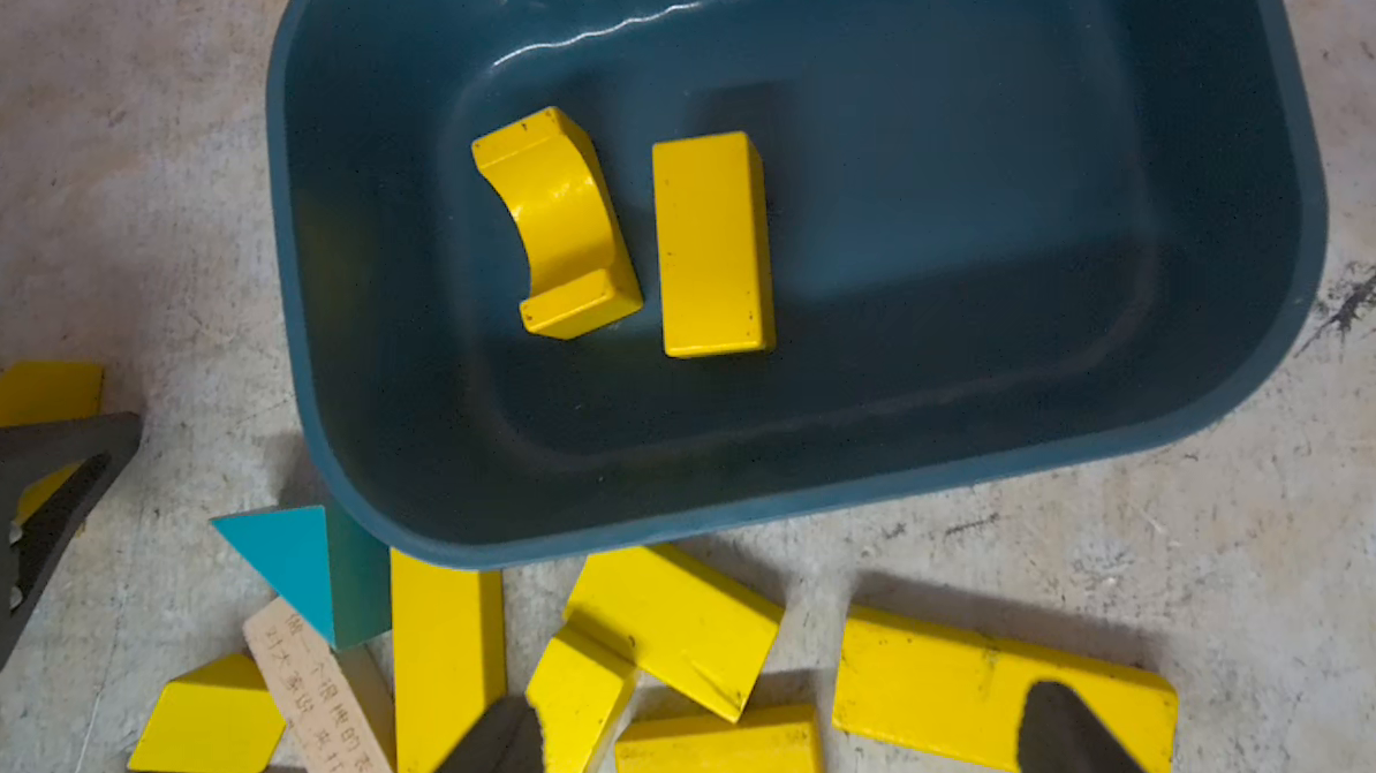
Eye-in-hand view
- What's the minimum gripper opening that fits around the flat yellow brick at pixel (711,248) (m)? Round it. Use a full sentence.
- The physical width of the flat yellow brick at pixel (711,248) comes out to 0.03 m.
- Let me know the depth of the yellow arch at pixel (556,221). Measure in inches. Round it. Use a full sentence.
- The estimated depth of the yellow arch at pixel (556,221) from the camera is 9 in.
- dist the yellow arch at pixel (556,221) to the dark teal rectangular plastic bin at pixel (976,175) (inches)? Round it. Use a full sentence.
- In the real scene, the yellow arch at pixel (556,221) and the dark teal rectangular plastic bin at pixel (976,175) are separated by 5 in, point to point.
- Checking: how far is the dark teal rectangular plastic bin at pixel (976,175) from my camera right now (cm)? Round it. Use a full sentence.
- The camera is separated from the dark teal rectangular plastic bin at pixel (976,175) by 24 cm.
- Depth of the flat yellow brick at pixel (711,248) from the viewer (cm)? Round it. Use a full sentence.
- The estimated depth of the flat yellow brick at pixel (711,248) from the camera is 22 cm.
